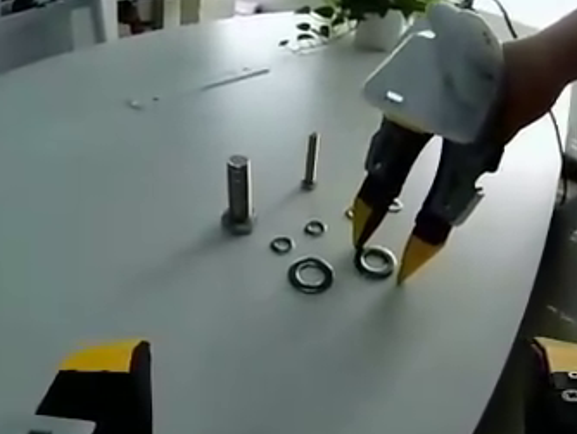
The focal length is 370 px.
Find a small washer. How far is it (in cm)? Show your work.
Location: (301, 265)
Endpoints: (289, 274), (332, 274)
Size in the image = 332 - 289 = 43 px
Physical size ~ 3.4 cm
Depth = focal length * physical size / size in the image = 370 * 3.4 / 43 = 29.3 cm
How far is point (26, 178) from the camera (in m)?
0.333
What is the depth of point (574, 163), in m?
1.382
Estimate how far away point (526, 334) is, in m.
0.262
